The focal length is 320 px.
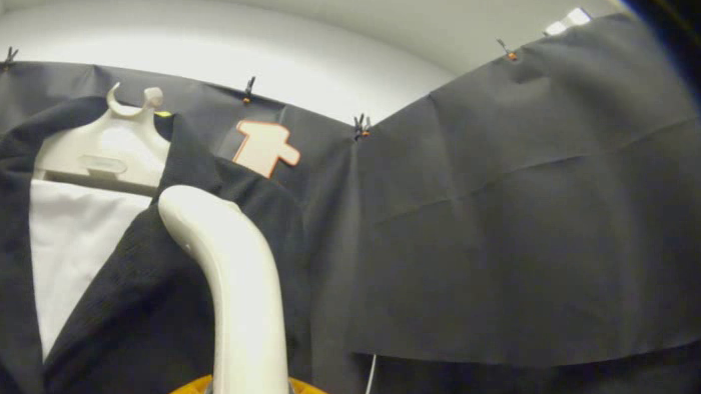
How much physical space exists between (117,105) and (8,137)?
127 millimetres

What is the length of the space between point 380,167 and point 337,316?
18.97 inches

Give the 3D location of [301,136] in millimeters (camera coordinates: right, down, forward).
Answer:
(-140, -216, 976)

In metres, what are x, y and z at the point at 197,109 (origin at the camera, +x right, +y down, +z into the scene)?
(-0.399, -0.297, 0.798)

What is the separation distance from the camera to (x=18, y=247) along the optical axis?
140 mm

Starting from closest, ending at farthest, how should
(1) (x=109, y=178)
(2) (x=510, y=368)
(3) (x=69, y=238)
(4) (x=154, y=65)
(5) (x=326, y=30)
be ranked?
(3) (x=69, y=238) → (1) (x=109, y=178) → (2) (x=510, y=368) → (4) (x=154, y=65) → (5) (x=326, y=30)

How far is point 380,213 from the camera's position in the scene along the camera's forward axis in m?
0.851

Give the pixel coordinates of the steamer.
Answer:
[246, 335]

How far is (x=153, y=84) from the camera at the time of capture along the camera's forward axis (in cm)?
73.6

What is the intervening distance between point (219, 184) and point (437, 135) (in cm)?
61.3

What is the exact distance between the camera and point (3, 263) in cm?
12.3

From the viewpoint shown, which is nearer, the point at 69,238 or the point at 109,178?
the point at 69,238

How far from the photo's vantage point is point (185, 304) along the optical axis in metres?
0.196

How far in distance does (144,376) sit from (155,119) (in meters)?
0.285

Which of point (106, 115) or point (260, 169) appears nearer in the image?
point (106, 115)

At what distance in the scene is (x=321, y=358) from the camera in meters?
0.734

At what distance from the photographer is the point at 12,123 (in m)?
0.446

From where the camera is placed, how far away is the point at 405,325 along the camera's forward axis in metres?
0.644
